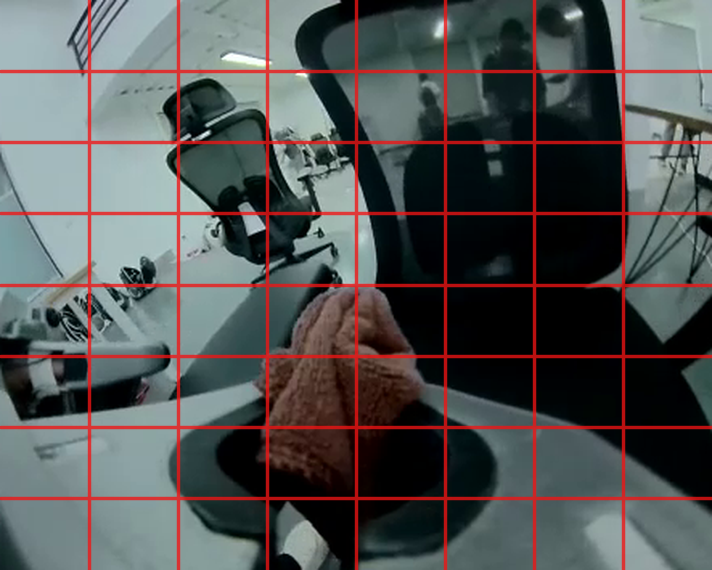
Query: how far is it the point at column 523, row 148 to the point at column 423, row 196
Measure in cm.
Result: 16.6
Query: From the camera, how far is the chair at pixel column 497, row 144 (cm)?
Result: 28.9
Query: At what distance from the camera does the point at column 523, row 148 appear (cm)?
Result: 28.1
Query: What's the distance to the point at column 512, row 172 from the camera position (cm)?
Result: 30.1
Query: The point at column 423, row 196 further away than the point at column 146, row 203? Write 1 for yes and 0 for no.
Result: 0
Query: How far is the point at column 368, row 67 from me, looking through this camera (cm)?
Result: 27.8
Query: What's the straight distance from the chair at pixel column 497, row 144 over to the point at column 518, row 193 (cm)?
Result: 7.8
